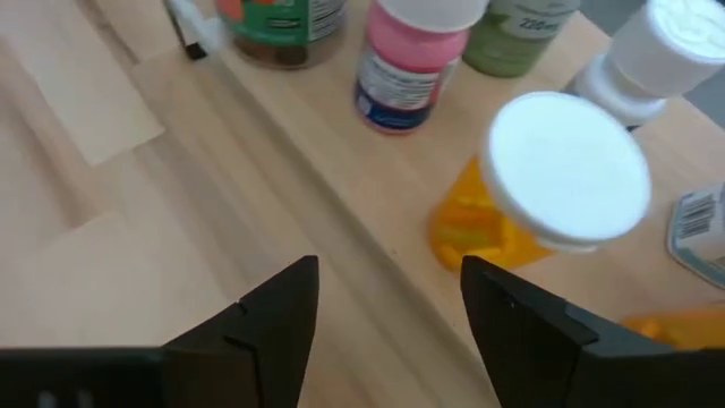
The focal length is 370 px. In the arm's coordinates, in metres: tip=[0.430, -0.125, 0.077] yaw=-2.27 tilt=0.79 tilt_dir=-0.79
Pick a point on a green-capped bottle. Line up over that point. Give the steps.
Green-capped bottle: pixel (517, 28)
Where the gripper would land: (367, 311)
Offset right in the picture ≈ 0.060 m
Offset up in the picture ≈ 0.113 m
Picture right, in the arm's axes = (cos(yaw), sin(yaw)) = (cos(-2.27), sin(-2.27)) = (-0.644, -0.765)
Picture up, in the arm's axes = (-sin(yaw), cos(yaw)) = (0.765, -0.644)
Move = offset right * picture right + offset up * picture up = 0.060 * (-0.644, -0.765) + 0.113 * (0.765, -0.644) = (0.048, -0.119) m
Goal = tip + move = (0.430, -0.125) + (0.048, -0.119) = (0.478, -0.244) m
Distance to move = sqrt(0.048^2 + (-0.119)^2) = 0.128 m
Lined up to begin with (within 0.02 m)? 0.128 >= 0.02, so no
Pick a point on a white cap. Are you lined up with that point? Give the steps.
White cap: pixel (668, 44)
Where the gripper would land: (367, 311)
Offset right in the picture ≈ 0.091 m
Offset up in the picture ≈ 0.072 m
Picture right, in the arm's axes = (cos(yaw), sin(yaw)) = (cos(-2.27), sin(-2.27)) = (-0.644, -0.765)
Picture up, in the arm's axes = (-sin(yaw), cos(yaw)) = (0.765, -0.644)
Move = offset right * picture right + offset up * picture up = 0.091 * (-0.644, -0.765) + 0.072 * (0.765, -0.644) = (-0.004, -0.116) m
Goal = tip + move = (0.430, -0.125) + (-0.004, -0.116) = (0.426, -0.241) m
Distance to move = sqrt((-0.004)^2 + (-0.116)^2) = 0.116 m
Lined up (within 0.02 m)? 0.116 >= 0.02, so no
